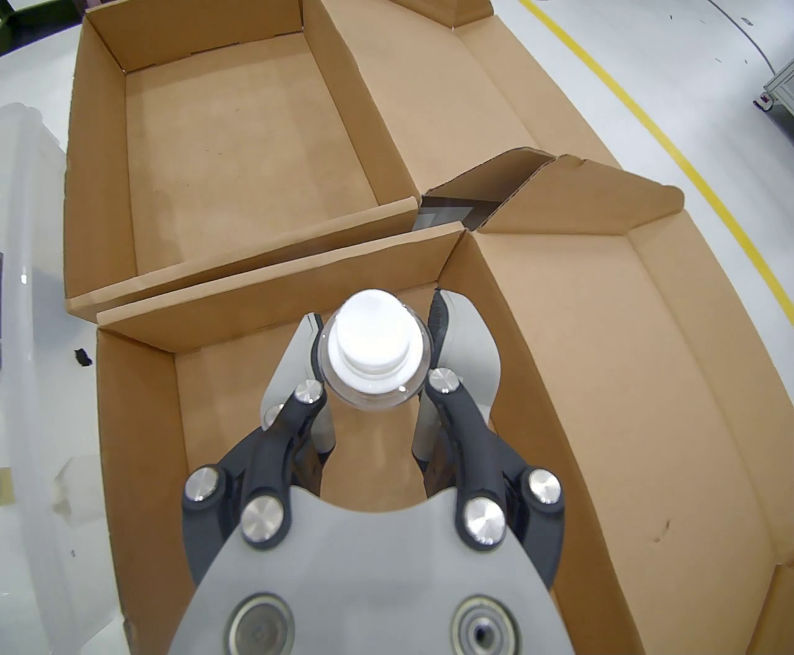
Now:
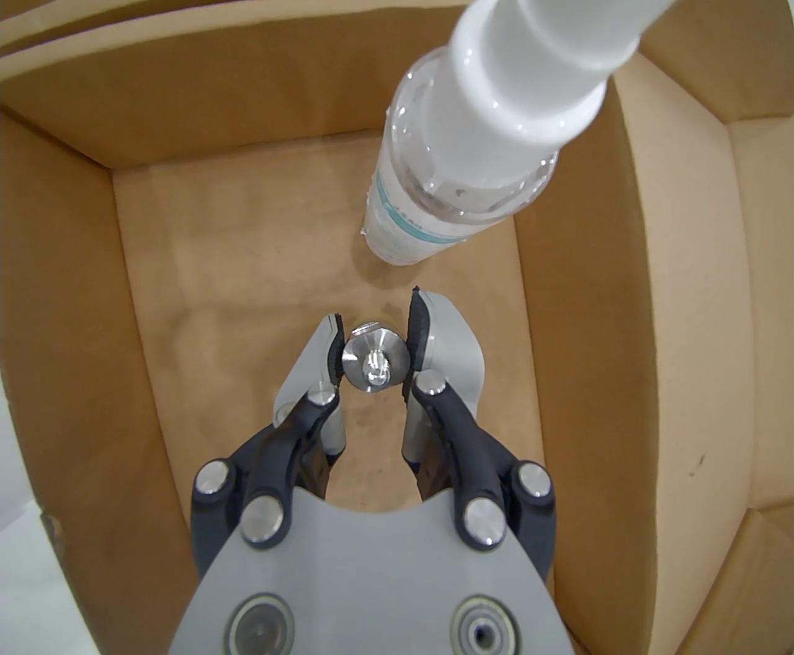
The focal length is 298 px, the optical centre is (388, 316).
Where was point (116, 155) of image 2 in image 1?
[180, 345]
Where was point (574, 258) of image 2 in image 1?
[503, 373]
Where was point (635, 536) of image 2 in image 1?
[613, 607]
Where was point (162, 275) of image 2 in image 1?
[207, 425]
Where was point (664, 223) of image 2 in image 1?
[552, 342]
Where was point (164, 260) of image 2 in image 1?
[209, 413]
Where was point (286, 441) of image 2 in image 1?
on the gripper
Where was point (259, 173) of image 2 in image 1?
[276, 343]
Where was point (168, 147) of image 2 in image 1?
[215, 336]
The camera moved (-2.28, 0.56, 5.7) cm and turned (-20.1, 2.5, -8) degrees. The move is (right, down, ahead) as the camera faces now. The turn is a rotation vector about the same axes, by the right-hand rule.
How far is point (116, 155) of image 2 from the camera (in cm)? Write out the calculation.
Same point in image 1: (180, 345)
Lens distortion: too large to triangulate
Depth by eye ~ 12.7 cm
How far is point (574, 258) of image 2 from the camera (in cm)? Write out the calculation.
Same point in image 1: (503, 373)
Lens distortion: small
Without the rotation = (503, 373) rotated by (20.1, -2.5, 8) degrees = (485, 282)
Shift in x = 485 - 574 = -89 px
Pixels from centre = 485 - 388 = 97 px
Depth = (focal length * move right - pixels from centre * move ahead) / shift = (298 * (-2.28) - 97 * 5.7) / (-89) = (-679.44 - 552.9) / (-89) = -1232.34 / (-89) = 13.8 cm
